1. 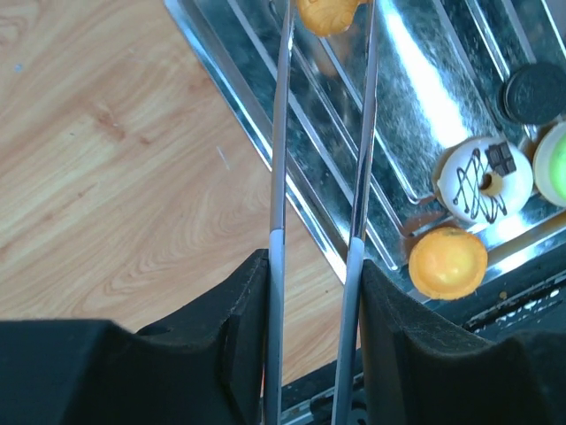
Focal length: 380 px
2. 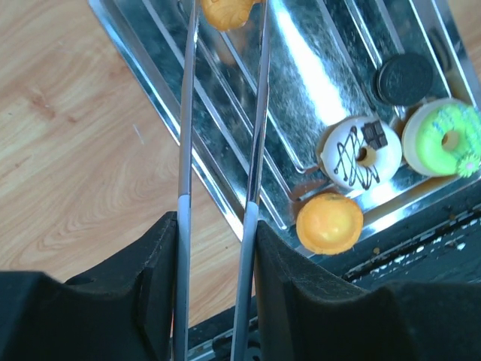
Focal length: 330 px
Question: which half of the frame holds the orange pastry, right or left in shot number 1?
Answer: right

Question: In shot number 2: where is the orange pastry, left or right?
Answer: right

